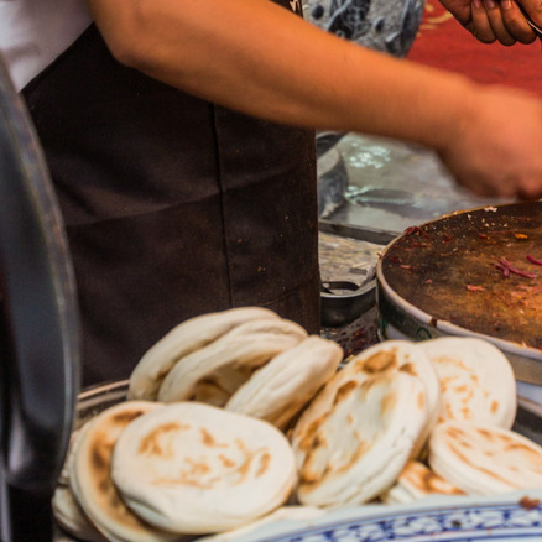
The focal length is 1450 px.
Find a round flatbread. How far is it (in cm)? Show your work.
Pixel: (203, 469)
Edges: (111, 467), (295, 472)
Size in the image = sqrt((295 - 111)^2 + (472 - 467)^2) = 184 px
Actual size ≈ 11.0 cm
Distance from the camera = focal length * actual size / size in the image = 1450 * 11.0 / 184 = 86.7 cm
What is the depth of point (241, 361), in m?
0.93
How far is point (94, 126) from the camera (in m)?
1.32
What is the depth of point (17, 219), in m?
0.73
